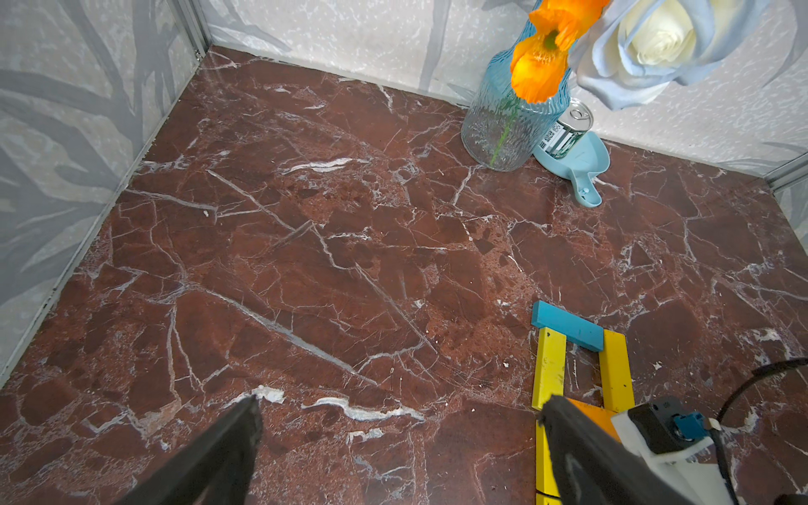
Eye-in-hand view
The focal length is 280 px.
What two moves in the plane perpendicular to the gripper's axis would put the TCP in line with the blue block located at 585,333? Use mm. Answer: Right: 233 mm / down: 162 mm.
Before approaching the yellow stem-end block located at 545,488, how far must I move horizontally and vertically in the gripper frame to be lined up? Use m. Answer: Right: 0.143 m / down: 0.237 m.
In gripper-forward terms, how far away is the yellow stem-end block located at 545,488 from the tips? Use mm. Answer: Approximately 89 mm.
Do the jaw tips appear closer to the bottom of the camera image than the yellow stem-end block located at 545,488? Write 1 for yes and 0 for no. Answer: 0.
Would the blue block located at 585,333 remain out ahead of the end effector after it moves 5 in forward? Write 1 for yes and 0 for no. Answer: 1
